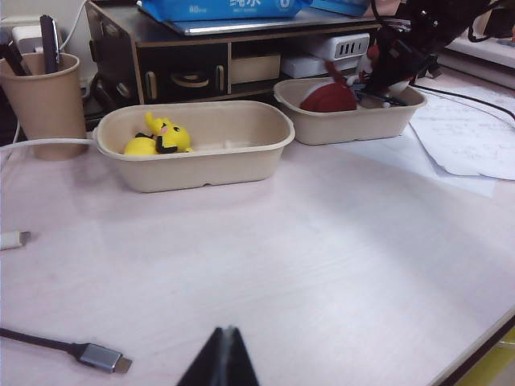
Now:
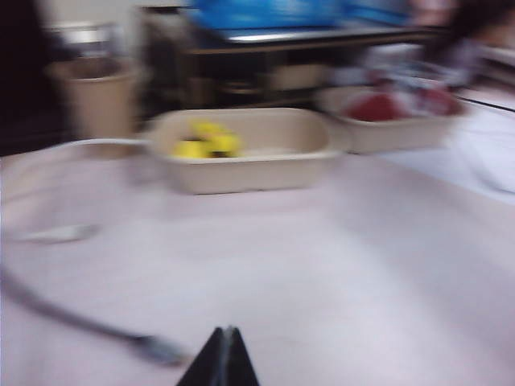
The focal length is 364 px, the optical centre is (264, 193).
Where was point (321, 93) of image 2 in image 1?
[277, 85]
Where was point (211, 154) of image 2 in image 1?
[163, 150]
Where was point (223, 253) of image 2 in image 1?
[175, 252]
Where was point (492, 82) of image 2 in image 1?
[448, 71]
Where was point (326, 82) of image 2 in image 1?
[283, 74]
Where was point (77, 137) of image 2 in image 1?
[21, 138]
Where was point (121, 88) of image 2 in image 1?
[64, 85]
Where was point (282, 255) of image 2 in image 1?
[236, 250]
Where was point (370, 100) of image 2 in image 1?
[325, 91]
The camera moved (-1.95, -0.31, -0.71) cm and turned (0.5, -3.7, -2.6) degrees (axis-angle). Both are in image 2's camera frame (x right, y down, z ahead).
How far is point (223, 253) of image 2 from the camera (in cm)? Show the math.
Match in image 1: (175, 252)
Lens distortion: small
Without the rotation = (175, 252) rotated by (-0.5, 3.7, 2.6) degrees = (197, 251)
Parallax in x = 197 - 223 = -26 px
Pixels from centre = 197 - 264 = -67 px
Depth = (focal length * move right - pixels from centre * move ahead) / parallax = (364 * (-1.95) - (-67) * (-0.71)) / (-26) = (-709.8 - 47.57) / (-26) = -757.37 / (-26) = 29.1 cm
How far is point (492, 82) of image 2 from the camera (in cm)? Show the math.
Match in image 1: (448, 71)
Lens distortion: small
Without the rotation = (448, 71) rotated by (-0.5, 3.7, 2.6) degrees = (484, 79)
Parallax in x = 484 - 492 = -8 px, too small to triangulate
Depth: about 69.6 cm
